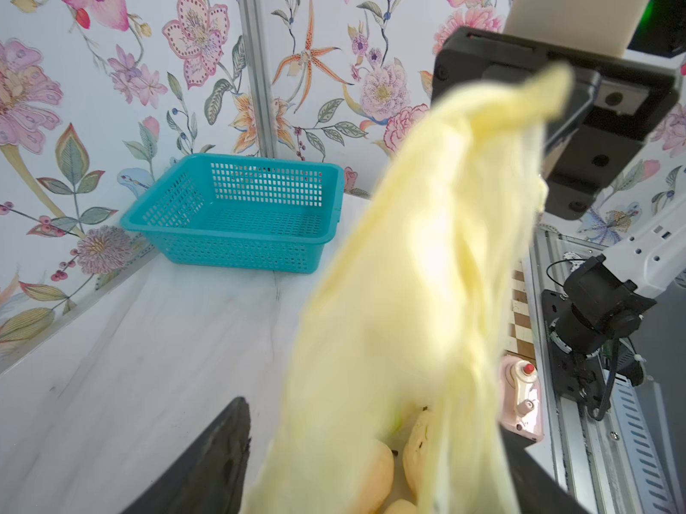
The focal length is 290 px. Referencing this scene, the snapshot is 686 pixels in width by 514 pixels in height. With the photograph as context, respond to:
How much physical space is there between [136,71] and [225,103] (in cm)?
20.7

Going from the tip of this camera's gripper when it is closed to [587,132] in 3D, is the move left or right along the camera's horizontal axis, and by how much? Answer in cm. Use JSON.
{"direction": "right", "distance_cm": 10.6}

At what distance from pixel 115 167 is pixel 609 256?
2.578 feet

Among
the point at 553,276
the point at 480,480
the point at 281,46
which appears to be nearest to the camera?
the point at 480,480

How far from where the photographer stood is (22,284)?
439 millimetres

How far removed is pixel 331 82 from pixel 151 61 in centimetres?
35.8

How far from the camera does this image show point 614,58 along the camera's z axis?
0.116 metres

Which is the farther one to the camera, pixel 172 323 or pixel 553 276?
pixel 553 276

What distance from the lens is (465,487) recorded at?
0.225 ft

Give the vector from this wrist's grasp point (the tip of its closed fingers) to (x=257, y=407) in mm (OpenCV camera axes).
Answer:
(-115, 133, 288)

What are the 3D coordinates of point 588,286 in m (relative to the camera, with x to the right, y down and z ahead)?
(0.341, 0.038, 0.385)

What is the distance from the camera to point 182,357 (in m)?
0.428

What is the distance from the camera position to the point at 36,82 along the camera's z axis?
15.80 inches

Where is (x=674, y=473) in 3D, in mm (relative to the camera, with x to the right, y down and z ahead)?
(402, 245, 335)

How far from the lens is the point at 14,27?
370mm

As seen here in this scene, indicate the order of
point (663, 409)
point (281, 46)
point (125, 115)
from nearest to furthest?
1. point (663, 409)
2. point (125, 115)
3. point (281, 46)

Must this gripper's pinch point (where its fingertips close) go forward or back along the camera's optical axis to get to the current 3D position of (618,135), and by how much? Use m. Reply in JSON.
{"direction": "forward", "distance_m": 0.023}

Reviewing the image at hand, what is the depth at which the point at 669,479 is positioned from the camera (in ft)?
1.089

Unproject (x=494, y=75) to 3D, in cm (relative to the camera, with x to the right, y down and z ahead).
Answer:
(6.5, -7.4, 12.0)

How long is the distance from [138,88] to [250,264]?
1.147 feet

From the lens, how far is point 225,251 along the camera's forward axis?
502 millimetres

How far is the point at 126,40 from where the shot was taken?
48.0 centimetres

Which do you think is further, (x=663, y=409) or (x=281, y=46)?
(x=281, y=46)

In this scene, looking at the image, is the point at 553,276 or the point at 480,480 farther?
the point at 553,276

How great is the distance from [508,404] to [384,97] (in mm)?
608

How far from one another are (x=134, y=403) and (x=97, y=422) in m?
0.038

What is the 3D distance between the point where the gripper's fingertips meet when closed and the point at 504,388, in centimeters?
32.7
